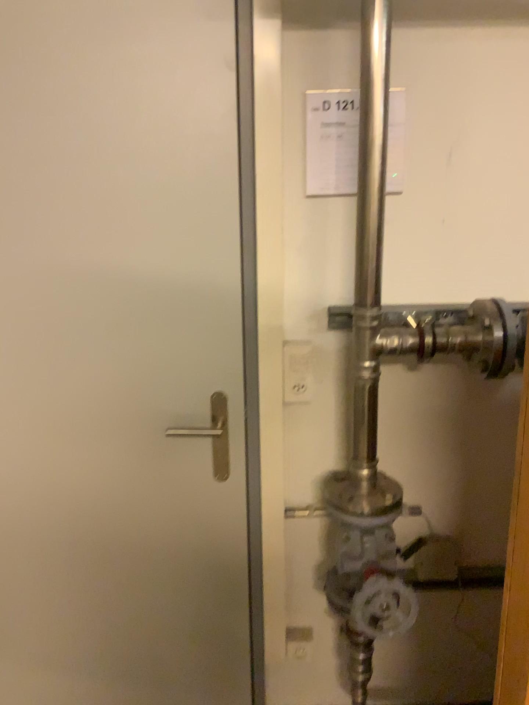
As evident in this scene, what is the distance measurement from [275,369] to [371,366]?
30 centimetres

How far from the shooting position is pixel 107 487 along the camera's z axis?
57.8 inches

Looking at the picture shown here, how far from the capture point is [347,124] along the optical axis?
1282mm

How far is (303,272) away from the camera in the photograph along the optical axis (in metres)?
1.36

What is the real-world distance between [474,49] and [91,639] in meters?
1.71

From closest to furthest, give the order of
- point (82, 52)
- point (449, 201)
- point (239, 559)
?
point (82, 52)
point (449, 201)
point (239, 559)

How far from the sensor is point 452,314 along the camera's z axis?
47.9 inches

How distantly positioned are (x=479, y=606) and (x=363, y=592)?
558 mm

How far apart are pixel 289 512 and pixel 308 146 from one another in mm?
890

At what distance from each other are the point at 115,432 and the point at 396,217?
2.74ft

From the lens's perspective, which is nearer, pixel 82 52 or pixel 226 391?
pixel 82 52

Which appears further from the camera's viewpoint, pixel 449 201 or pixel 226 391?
pixel 226 391

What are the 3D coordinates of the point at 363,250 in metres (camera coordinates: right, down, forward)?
(0.19, -0.18, 1.12)

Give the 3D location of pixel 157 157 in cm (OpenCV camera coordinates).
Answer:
(-23, -41, 127)

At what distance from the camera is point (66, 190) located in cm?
129

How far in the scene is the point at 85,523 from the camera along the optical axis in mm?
1492

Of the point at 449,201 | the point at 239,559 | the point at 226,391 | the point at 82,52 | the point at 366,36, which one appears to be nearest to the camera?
the point at 366,36

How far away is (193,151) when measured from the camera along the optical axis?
127 cm

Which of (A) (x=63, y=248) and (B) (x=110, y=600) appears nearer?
(A) (x=63, y=248)

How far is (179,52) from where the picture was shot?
1223 millimetres

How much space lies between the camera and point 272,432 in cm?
143

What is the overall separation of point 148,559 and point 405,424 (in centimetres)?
74

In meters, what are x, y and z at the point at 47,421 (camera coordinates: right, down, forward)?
(-0.52, 0.19, 1.42)
